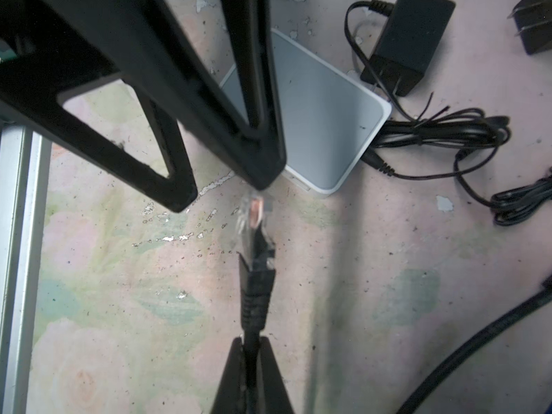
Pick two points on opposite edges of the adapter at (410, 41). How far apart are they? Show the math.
Real span ≈ 3.4 cm
Opposite edges: (383, 29), (434, 52)
Apparent span = √((434 - 383)² + (52 - 29)²) = 56 px
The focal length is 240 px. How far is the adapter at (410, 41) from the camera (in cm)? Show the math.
Depth = focal length × real span / apparent span = 240 × 3.4 / 56 = 14.6 cm
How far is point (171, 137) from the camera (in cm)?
10.9
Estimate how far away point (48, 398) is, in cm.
18.1
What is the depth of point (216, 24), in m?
0.190
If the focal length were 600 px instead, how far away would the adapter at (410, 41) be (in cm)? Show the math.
Depth = focal length × real span / apparent span = 600 × 3.4 / 56 = 36.4 cm
